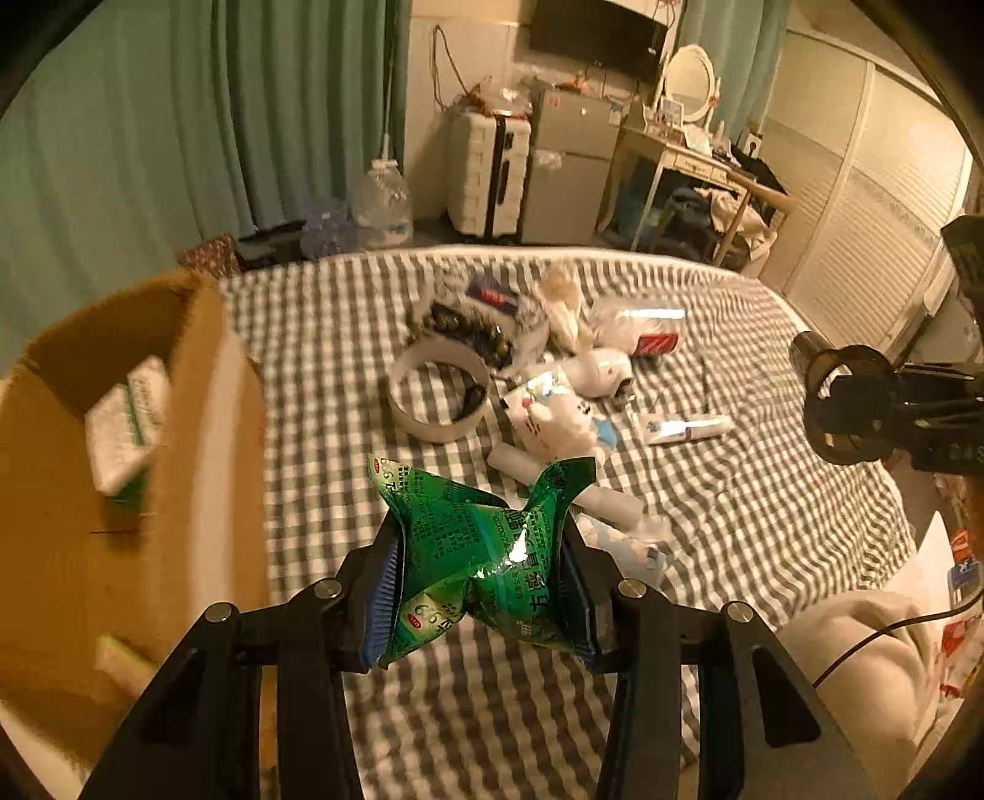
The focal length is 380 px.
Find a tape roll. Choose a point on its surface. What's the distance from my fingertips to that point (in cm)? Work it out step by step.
Where the fingertips would meet: at (477, 517), depth ≈ 13.1 cm
Tape roll: at (435, 348), depth ≈ 31.2 cm
Forward = object depth - fingertip depth = 31.2 - 13.1 = 18.1 cm
Right of the fingertips ≈ -3.6 cm
Down from the fingertips ≈ -9.5 cm
Straight-line distance = √(forward² + right² + down²) = √(18.1² + (-3.6)² + (-9.5)²) = 20.8 cm
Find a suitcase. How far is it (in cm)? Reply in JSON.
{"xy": [486, 148], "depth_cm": 119.1}
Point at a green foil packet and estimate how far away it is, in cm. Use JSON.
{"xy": [483, 559], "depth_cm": 8.8}
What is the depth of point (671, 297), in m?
0.401
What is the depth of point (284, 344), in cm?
31.3
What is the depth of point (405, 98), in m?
1.215
